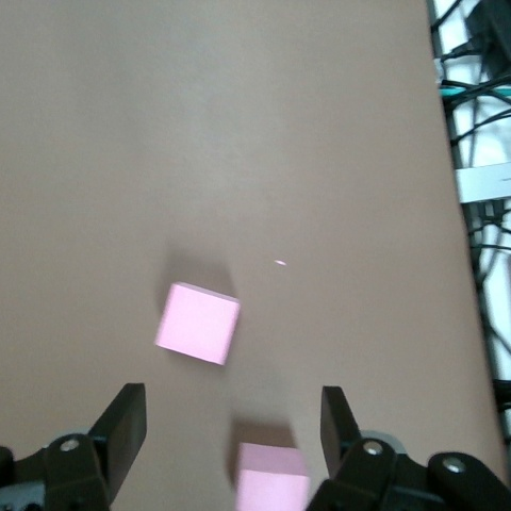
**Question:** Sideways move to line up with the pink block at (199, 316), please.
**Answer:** 4.5 cm to the left, more or less.

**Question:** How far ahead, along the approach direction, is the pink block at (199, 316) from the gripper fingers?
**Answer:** 22.0 cm in the pointing direction.

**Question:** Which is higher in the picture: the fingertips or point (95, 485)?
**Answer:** The fingertips are higher in the picture.

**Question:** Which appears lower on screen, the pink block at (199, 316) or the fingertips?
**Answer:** The fingertips are lower in the photo.

